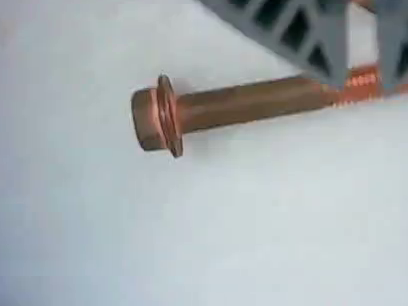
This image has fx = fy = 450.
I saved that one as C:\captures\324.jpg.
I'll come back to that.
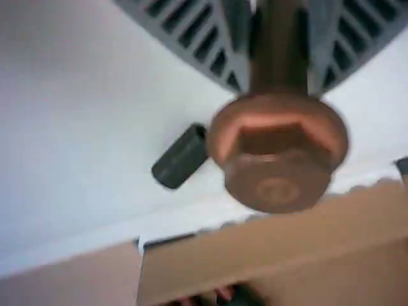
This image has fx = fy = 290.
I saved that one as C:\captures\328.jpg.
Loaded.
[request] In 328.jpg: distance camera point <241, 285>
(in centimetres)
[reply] 25.5 centimeters
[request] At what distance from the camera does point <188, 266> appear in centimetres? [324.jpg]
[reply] 24.8 centimeters
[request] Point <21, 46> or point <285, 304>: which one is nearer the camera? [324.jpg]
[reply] Point <285, 304>
